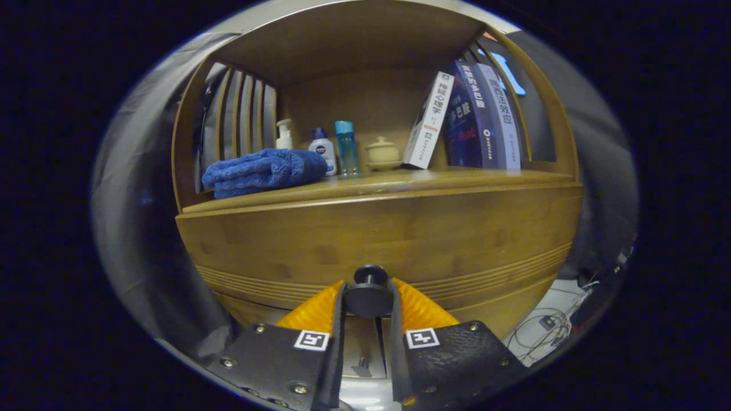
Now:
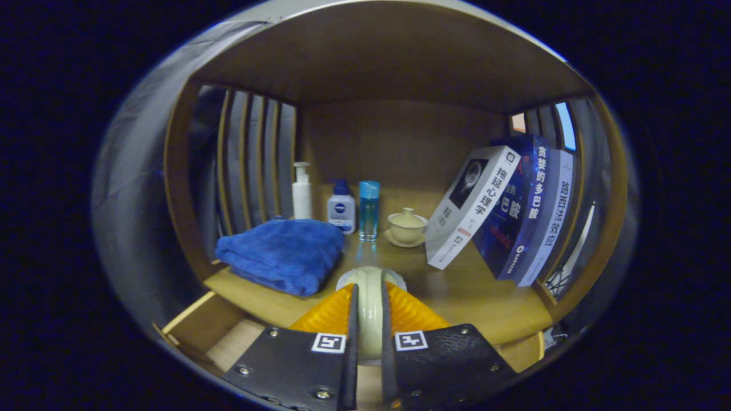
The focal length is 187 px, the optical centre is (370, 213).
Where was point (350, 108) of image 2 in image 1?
[320, 83]
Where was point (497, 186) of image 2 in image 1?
[442, 94]
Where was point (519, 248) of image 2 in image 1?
[485, 131]
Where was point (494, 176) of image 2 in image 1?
[438, 88]
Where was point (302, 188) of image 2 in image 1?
[285, 141]
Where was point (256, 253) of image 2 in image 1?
[246, 157]
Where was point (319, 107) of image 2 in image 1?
[295, 87]
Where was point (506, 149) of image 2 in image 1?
[440, 73]
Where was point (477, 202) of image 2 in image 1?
[430, 105]
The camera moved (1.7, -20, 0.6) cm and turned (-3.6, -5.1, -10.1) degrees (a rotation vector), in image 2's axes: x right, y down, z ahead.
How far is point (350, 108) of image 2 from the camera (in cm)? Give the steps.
Match in image 1: (320, 83)
Lens distortion: too large to triangulate
Estimated depth ≈ 39.2 cm
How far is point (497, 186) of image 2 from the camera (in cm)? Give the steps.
Match in image 1: (442, 94)
Lens distortion: too large to triangulate
Estimated depth ≈ 22.9 cm
